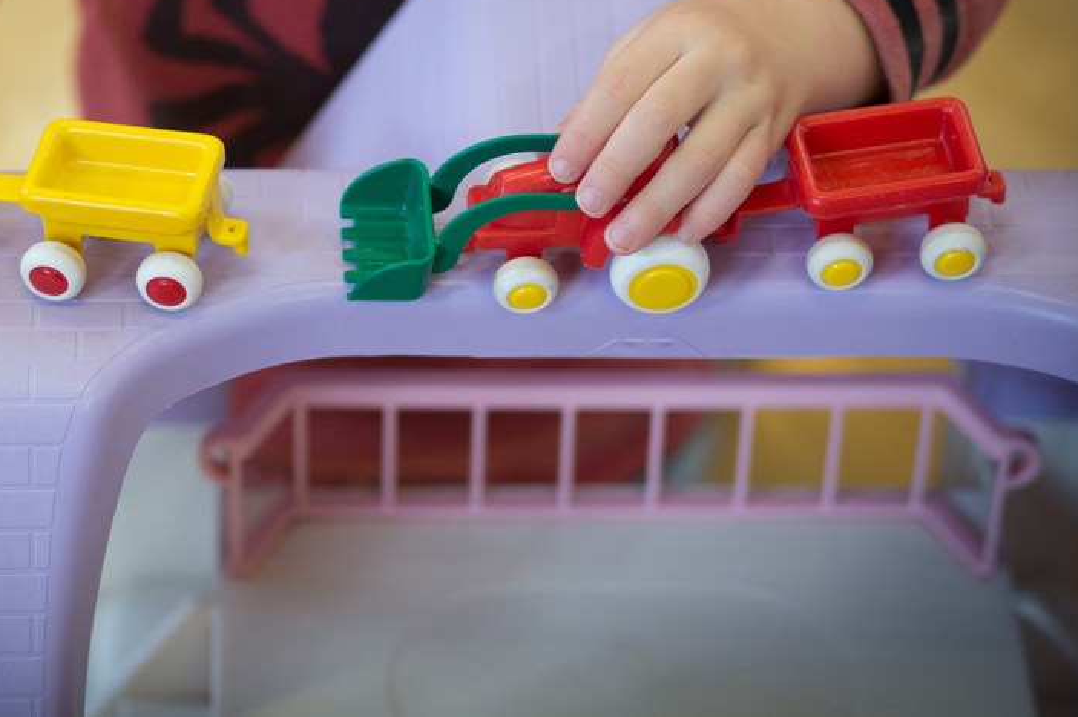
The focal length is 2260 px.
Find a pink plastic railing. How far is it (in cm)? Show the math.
Position in the image: (566, 497)
Edge pixels: (201, 452), (1037, 452)
Size in pixels = 1037 − 201 = 836 px
Real size ≈ 28.9 cm
Distance = focal length × real size ÷ size in pixels = 2260 × 28.9 ÷ 836 = 78.1 cm
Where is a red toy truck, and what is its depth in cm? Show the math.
Position in the image: (675, 268)
Edge pixels: (345, 250), (1000, 180)
Size in pixels = √((1000 − 345)² + (250 − 180)²) = 659 px
Real size ≈ 18.5 cm
Distance = focal length × real size ÷ size in pixels = 2260 × 18.5 ÷ 659 = 63.4 cm
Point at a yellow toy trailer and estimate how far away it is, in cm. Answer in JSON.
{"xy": [120, 206], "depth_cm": 61.8}
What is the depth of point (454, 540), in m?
0.789
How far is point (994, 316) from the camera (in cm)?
63.9
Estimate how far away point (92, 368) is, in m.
0.621
